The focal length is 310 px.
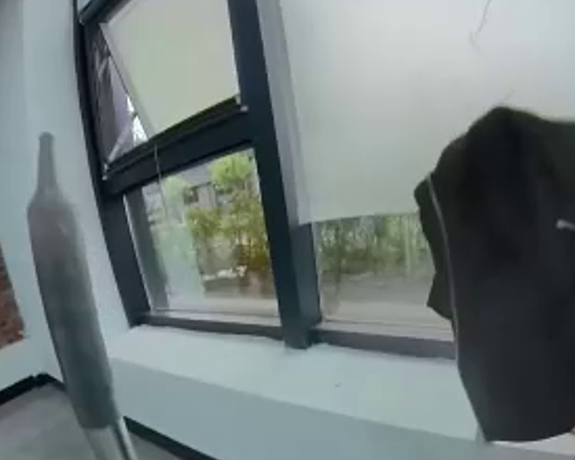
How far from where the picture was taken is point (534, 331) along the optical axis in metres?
0.22

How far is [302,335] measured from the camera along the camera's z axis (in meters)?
0.88

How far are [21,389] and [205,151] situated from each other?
2.01 metres

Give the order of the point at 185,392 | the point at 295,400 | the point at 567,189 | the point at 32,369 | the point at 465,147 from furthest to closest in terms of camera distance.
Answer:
the point at 32,369 > the point at 185,392 > the point at 295,400 > the point at 465,147 > the point at 567,189

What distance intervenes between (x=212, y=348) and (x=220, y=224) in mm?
436

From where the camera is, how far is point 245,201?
42.25 inches

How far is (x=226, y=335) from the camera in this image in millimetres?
1068

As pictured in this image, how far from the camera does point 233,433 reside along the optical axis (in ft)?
2.38

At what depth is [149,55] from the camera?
3.987 ft

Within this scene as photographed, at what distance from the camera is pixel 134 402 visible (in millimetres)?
1010

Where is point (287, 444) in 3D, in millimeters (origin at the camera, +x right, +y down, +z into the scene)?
(-2, 496, 626)

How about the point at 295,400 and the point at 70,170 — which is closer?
the point at 295,400

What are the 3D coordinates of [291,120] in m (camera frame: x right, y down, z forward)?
(0.011, -0.303, 0.902)

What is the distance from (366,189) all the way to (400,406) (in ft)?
1.80

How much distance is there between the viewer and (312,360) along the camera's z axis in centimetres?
79.8

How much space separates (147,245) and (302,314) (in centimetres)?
88.1

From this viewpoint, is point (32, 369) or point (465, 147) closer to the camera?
point (465, 147)

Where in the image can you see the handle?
(70, 327)
